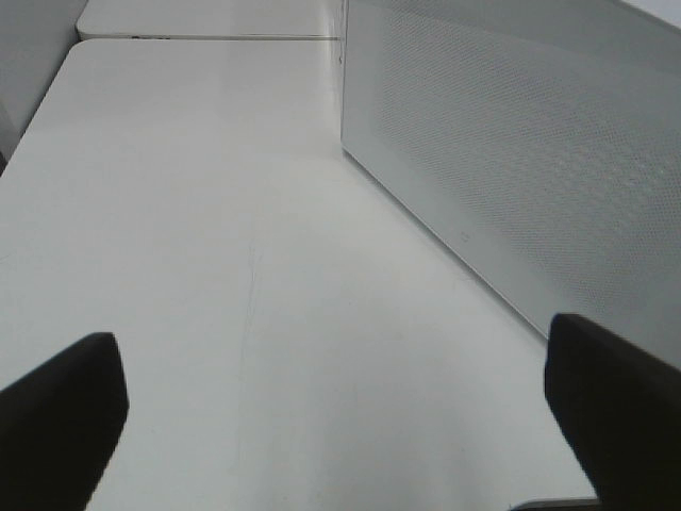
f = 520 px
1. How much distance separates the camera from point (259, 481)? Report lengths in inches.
13.3
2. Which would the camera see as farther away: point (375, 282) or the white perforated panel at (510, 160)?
point (375, 282)
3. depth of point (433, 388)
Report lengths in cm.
37.8
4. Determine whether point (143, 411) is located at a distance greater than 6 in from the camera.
Yes.
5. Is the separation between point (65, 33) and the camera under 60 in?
Yes.
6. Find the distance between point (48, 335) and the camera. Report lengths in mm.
405
